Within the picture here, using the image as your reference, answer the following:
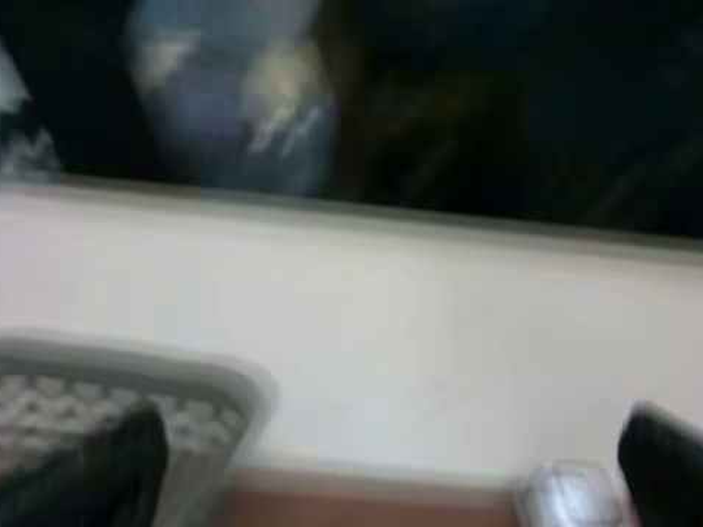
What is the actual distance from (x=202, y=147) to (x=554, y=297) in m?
0.486

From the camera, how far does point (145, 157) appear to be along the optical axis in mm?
589

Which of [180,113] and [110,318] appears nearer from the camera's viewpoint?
[180,113]

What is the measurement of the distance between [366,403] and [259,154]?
0.360m

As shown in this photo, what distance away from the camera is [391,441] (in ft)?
2.213

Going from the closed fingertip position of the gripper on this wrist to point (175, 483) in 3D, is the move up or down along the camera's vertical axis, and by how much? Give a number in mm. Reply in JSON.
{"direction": "down", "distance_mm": 137}

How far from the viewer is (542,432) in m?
0.663

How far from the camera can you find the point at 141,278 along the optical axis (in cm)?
63.6

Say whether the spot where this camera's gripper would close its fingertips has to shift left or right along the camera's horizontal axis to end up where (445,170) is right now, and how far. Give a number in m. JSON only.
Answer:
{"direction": "right", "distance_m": 0.108}

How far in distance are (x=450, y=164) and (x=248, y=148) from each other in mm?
242

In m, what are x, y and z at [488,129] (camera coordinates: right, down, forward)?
(0.163, -0.159, 0.554)

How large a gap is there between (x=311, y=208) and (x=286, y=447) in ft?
1.121

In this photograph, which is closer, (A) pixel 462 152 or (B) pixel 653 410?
(A) pixel 462 152

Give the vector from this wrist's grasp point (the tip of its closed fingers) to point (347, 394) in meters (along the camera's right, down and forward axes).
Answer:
(-0.011, 0.147, 0.566)

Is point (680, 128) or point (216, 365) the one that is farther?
point (216, 365)

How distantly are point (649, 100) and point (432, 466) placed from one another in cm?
56.2

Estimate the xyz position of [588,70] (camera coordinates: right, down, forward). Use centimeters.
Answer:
(27.5, -22.4, 52.8)

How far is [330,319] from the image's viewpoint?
2.090 feet

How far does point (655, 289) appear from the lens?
0.609 m

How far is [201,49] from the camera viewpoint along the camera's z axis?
55.3 centimetres

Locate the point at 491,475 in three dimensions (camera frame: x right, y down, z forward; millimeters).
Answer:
(206, 312, 682)

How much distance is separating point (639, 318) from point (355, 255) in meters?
0.399

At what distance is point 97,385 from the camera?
0.453 m

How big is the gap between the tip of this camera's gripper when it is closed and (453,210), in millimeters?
512

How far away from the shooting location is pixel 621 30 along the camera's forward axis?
0.514 meters
